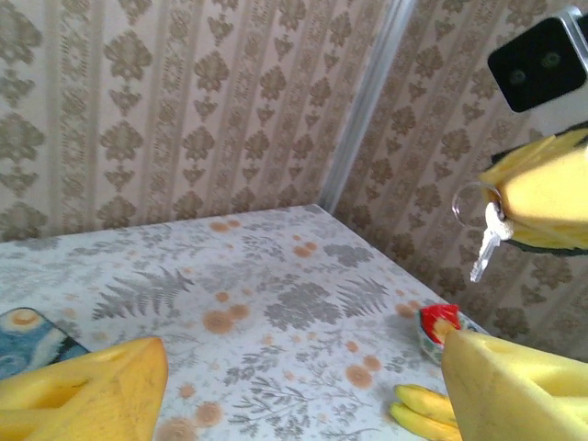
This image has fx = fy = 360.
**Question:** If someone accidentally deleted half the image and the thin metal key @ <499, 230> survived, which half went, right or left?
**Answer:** Left.

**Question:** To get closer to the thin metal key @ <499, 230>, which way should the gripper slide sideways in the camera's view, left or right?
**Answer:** Right.

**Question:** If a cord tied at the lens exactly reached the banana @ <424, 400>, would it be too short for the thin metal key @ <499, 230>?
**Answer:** No.

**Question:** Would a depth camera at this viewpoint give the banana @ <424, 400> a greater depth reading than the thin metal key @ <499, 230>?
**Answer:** Yes.

